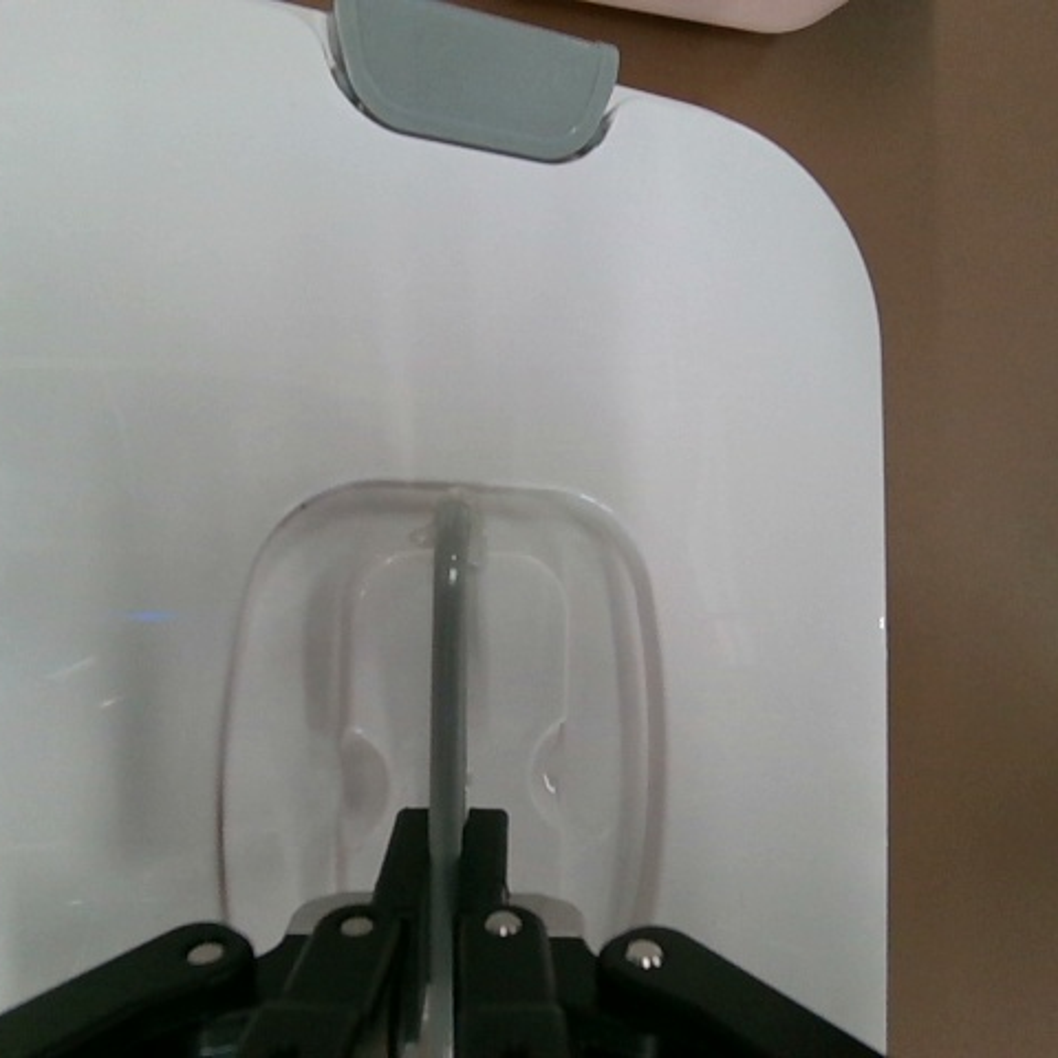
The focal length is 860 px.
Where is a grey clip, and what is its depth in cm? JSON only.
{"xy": [439, 71], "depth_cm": 23.8}
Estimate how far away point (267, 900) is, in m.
0.209
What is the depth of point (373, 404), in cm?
23.1
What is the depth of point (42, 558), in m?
0.202
